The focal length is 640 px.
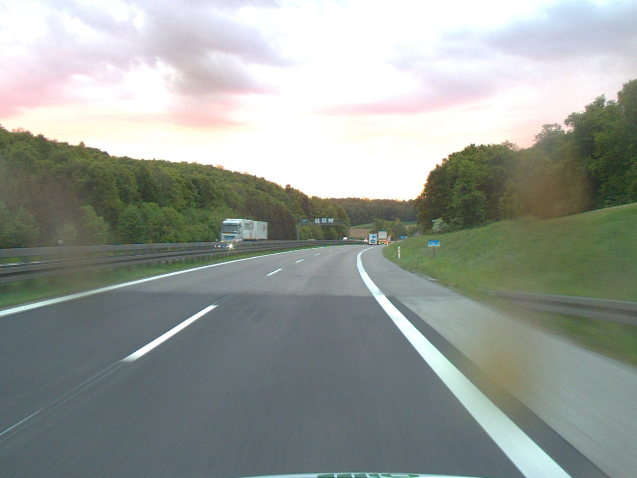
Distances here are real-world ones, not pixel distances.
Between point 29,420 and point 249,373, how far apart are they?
252cm

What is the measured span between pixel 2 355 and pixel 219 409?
4.25 metres

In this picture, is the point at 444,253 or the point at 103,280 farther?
the point at 444,253

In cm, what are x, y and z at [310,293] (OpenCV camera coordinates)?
(-23, 148, 1830)

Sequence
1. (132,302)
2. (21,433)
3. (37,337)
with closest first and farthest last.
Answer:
1. (21,433)
2. (37,337)
3. (132,302)

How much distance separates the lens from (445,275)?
25817 millimetres

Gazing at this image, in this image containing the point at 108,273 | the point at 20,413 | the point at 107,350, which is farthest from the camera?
the point at 108,273

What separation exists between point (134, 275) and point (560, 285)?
15.1 metres

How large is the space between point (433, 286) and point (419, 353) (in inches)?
499

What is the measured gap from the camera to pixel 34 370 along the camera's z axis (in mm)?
7679

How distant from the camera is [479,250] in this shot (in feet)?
97.3

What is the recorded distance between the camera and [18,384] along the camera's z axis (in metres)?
6.93

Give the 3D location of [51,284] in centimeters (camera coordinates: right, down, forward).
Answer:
(-730, 117, 1777)

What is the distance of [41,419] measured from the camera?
5681 mm

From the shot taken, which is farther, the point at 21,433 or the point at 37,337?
the point at 37,337

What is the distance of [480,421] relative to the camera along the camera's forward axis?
5590mm

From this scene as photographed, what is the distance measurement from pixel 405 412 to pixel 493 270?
15604 mm

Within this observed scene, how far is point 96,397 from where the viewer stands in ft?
21.0

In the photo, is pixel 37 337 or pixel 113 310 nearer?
pixel 37 337

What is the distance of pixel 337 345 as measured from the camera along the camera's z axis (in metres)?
9.35

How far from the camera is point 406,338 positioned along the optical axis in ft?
33.3

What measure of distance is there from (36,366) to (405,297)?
10801 millimetres

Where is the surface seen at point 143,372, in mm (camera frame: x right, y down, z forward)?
(-2066, 1498, 7651)
